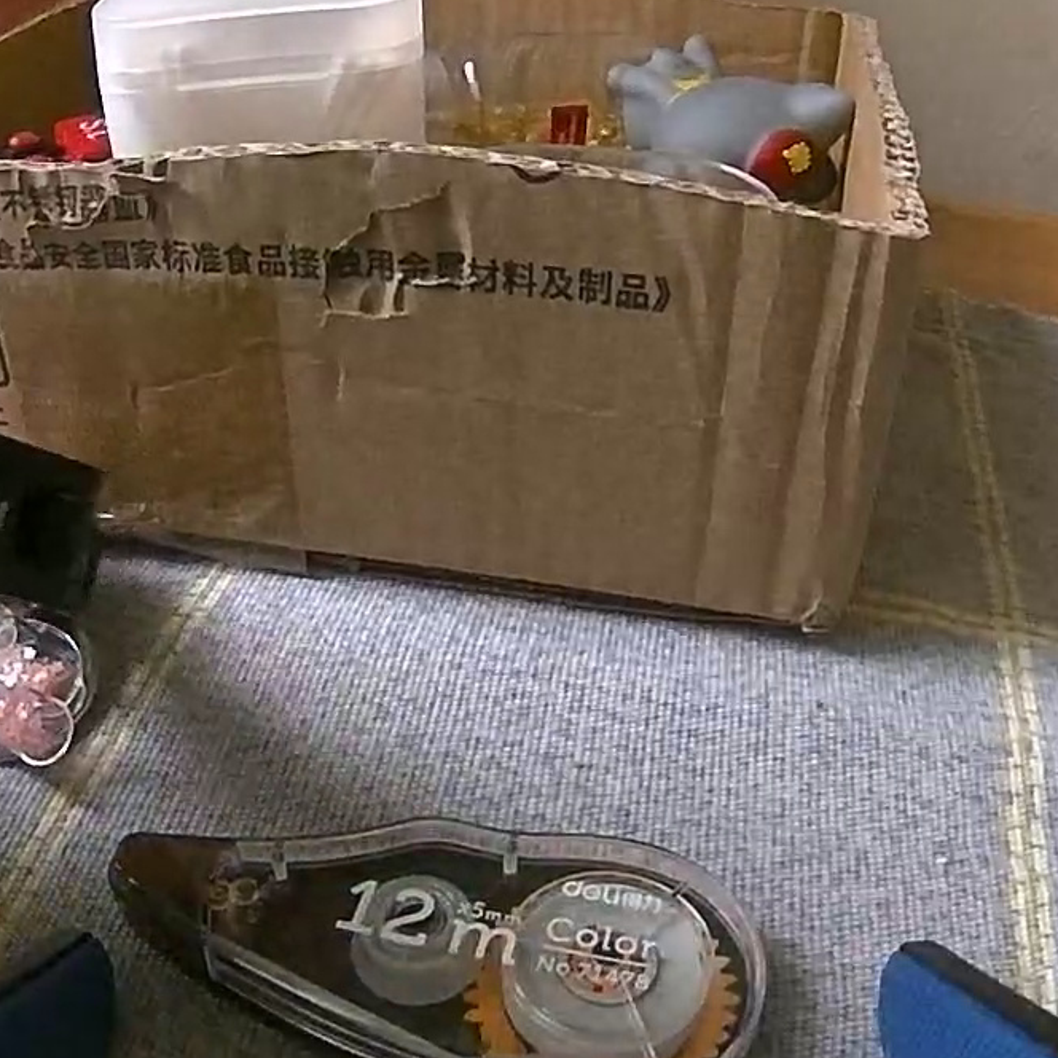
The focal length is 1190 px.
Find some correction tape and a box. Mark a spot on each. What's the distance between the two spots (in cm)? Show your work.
Correction tape: at (553, 972), depth ≈ 14.5 cm
Box: at (384, 354), depth ≈ 18.4 cm
Gap in the image plane ≈ 9.1 cm
Depth gap = 18.4 - 14.5 = 3.9 cm
Distance = √(gap in the image plane² + depth gap²) = √(9.1² + 3.9²) = 9.9 cm
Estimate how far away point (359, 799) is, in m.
0.179
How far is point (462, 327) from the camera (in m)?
0.177
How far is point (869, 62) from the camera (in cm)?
26.4
